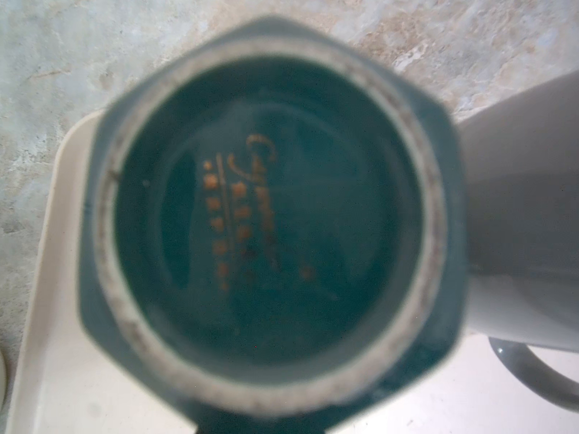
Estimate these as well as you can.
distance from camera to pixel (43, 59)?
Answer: 0.156m
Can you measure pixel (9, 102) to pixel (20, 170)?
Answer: 0.049m
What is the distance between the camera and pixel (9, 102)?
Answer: 0.150m
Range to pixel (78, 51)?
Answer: 0.159m
